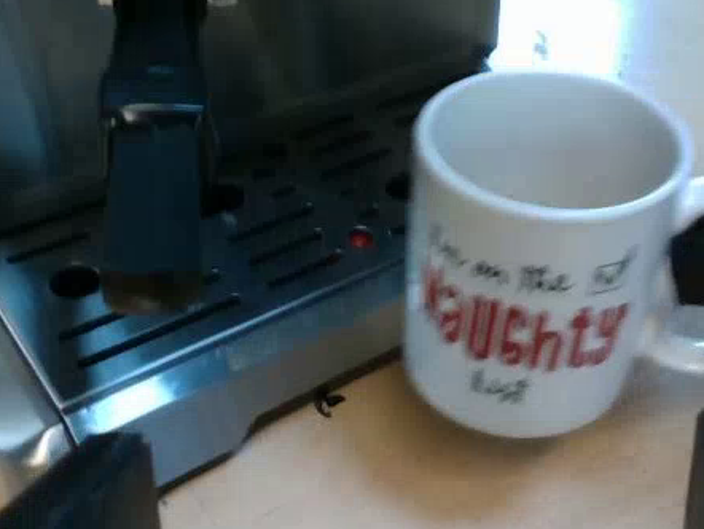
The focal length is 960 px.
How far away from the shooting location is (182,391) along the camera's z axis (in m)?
0.345

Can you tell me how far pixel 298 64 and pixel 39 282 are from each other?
6.13 inches

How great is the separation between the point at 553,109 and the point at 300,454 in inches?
6.72

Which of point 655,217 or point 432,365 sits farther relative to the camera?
point 432,365

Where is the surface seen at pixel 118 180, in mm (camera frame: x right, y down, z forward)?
(-50, -18, 209)

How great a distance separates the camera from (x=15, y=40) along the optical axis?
35.4 centimetres

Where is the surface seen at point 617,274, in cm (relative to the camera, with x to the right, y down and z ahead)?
(7.8, 0.3, 28.3)

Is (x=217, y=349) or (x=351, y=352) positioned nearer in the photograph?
(x=217, y=349)

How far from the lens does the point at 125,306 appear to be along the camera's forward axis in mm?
200

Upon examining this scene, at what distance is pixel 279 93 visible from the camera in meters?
0.451

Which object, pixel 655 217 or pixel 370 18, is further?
pixel 370 18

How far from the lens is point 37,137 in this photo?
0.385m

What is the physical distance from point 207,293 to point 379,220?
0.083m

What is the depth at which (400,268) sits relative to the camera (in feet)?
1.296

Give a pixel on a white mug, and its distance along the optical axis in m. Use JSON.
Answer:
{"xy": [547, 252], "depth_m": 0.274}

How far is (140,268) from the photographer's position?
7.59 inches

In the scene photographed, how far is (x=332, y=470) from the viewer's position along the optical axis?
0.388 meters

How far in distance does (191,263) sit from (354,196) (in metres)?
0.232
